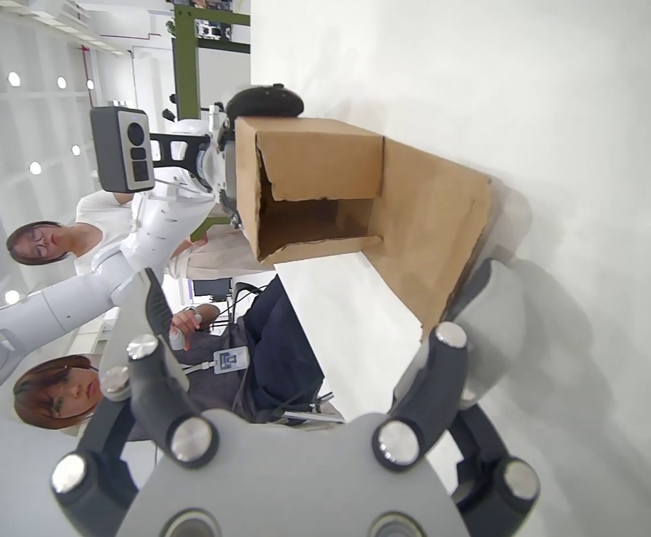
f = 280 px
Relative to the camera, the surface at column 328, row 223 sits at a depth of 210 millimeters.
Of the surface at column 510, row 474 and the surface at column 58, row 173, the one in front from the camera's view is the surface at column 510, row 474.
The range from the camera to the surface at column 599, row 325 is 79 millimeters.
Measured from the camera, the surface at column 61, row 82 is 4594 millimeters away.
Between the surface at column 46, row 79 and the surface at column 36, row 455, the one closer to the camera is the surface at column 36, row 455.
